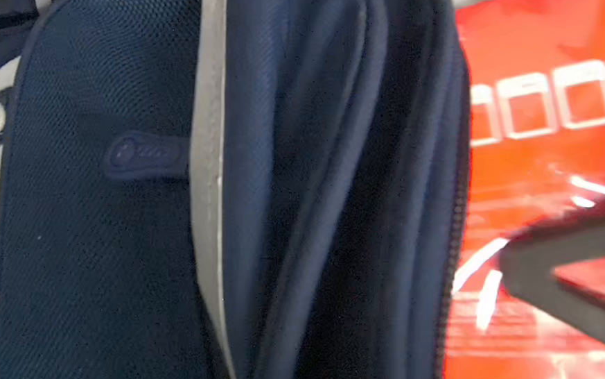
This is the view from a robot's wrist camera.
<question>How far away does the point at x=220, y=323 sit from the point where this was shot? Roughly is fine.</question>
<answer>The point at x=220, y=323 sits about 4 in away.</answer>
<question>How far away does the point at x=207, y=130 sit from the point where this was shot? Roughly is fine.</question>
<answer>The point at x=207, y=130 sits about 5 in away.</answer>
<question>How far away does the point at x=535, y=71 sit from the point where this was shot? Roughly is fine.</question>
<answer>The point at x=535, y=71 sits about 6 in away.</answer>
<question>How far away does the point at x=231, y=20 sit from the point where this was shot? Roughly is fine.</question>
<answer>The point at x=231, y=20 sits about 5 in away.</answer>
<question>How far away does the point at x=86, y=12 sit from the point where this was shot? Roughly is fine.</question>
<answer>The point at x=86, y=12 sits about 6 in away.</answer>
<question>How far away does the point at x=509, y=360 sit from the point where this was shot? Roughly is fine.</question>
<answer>The point at x=509, y=360 sits about 7 in away.</answer>
